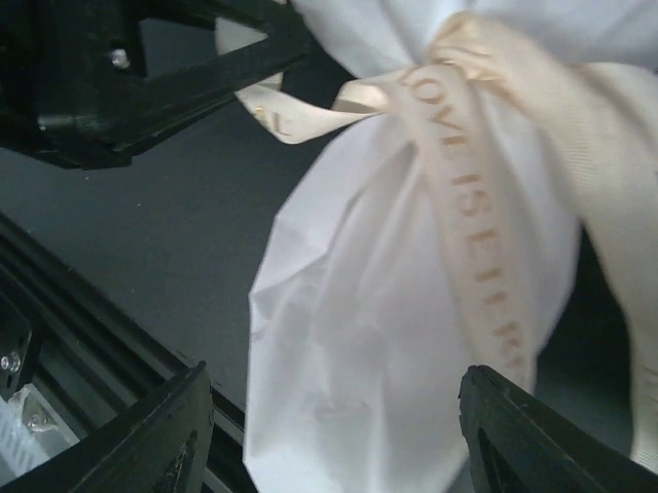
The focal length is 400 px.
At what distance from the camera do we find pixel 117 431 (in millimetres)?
63

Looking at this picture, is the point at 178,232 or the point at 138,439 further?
the point at 178,232

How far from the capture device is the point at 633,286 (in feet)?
0.407

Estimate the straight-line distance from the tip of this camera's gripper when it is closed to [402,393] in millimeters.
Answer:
35

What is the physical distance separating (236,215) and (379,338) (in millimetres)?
120

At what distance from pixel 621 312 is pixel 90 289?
30.1 cm

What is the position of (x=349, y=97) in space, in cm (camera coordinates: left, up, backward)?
(-0.9, 5.4, -14.3)

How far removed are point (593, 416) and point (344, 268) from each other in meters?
0.100

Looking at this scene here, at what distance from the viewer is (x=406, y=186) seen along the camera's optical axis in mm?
131

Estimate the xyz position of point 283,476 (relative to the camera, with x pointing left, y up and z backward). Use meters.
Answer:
(0.013, -0.070, -0.122)

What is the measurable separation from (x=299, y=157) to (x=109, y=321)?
6.87 inches

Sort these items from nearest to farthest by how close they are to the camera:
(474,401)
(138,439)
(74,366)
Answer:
(138,439) → (474,401) → (74,366)

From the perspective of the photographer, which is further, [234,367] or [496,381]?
[234,367]

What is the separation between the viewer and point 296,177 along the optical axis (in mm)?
200

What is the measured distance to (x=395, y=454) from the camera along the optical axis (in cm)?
11.6

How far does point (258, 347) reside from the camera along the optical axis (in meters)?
0.146

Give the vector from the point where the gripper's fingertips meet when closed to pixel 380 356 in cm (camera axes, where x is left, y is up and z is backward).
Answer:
(-1.5, -0.1, -3.1)

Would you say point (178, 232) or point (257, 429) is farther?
point (178, 232)

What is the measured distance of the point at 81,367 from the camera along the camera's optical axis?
278mm

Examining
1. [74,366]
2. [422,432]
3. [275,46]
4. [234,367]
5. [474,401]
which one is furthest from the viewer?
[74,366]

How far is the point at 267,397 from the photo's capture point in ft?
0.442

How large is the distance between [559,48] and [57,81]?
6.55 inches

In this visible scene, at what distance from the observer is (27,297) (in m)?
0.315

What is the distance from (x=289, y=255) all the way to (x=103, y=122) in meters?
0.075

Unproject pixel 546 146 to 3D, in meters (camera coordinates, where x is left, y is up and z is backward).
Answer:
(-0.068, 0.031, -0.123)

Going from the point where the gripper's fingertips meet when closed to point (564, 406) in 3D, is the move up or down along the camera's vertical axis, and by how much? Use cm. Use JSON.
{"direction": "down", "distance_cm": 2.3}

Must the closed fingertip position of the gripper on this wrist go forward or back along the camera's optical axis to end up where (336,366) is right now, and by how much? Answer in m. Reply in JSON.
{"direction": "forward", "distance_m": 0.033}
